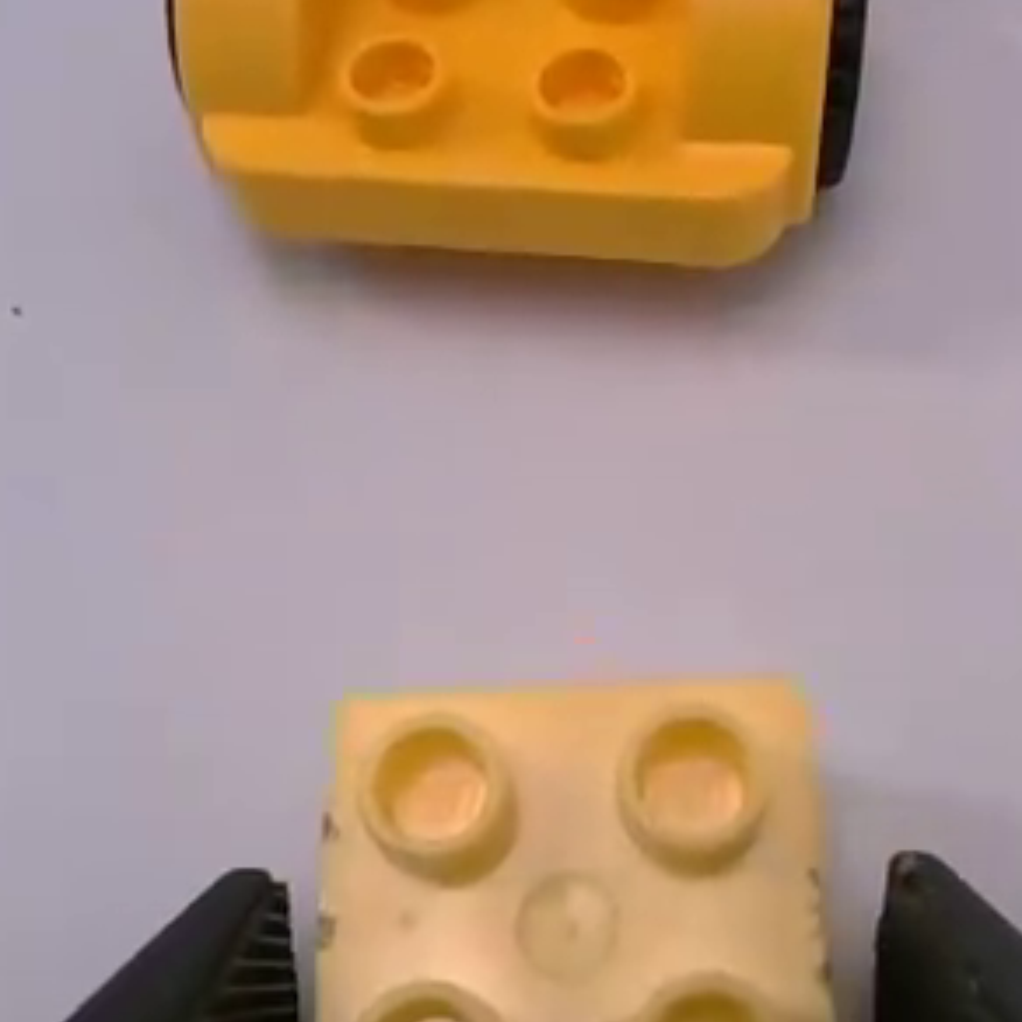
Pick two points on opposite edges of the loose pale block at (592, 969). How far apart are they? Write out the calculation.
Physical size ≈ 3.1 cm
Edges: (316, 969), (827, 969)
Apparent size = 827 − 316 = 511 px
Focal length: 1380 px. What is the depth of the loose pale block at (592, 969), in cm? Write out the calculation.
Depth = focal length × physical size / apparent size = 1380 × 3.1 / 511 = 8.4 cm
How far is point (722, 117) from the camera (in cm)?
11.2
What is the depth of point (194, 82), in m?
0.117
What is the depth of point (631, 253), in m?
0.119
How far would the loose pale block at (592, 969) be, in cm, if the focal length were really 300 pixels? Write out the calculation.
Depth = focal length × physical size / apparent size = 300 × 3.1 / 511 = 1.8 cm
